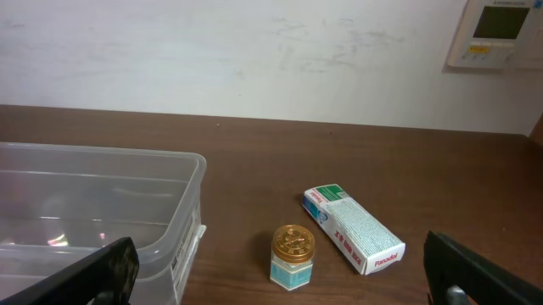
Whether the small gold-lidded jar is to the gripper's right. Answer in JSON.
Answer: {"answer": true}
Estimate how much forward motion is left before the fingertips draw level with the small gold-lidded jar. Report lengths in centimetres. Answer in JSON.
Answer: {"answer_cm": 12.2}
